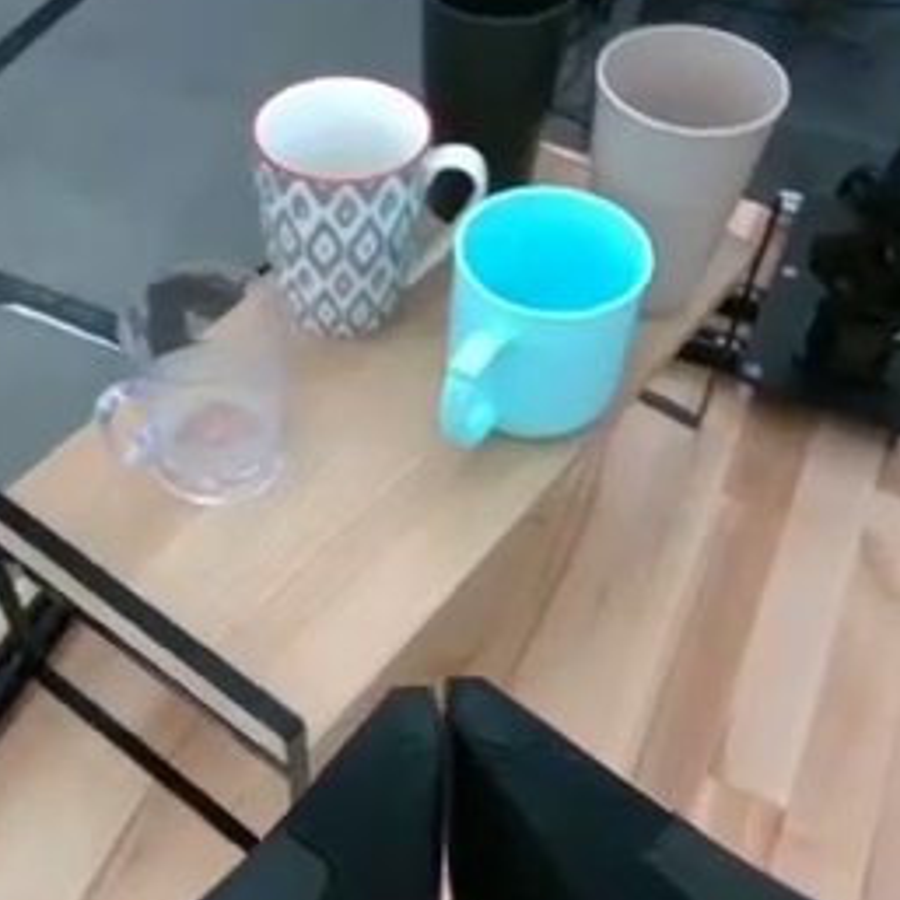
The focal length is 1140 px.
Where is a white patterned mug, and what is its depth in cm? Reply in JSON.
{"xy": [351, 159], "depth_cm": 52.9}
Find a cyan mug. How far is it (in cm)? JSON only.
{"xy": [551, 246], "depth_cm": 53.1}
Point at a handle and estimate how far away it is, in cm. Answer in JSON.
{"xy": [467, 411], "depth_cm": 49.6}
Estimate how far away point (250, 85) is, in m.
2.43
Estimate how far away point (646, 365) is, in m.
0.58
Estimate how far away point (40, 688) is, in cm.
63.7
